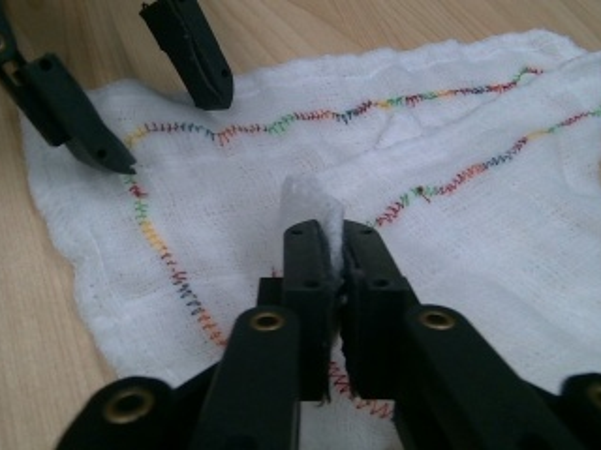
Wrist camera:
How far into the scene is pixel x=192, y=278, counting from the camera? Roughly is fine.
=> 13 cm.
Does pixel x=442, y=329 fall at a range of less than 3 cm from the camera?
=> No.
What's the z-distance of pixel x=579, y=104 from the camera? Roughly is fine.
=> 18 cm.
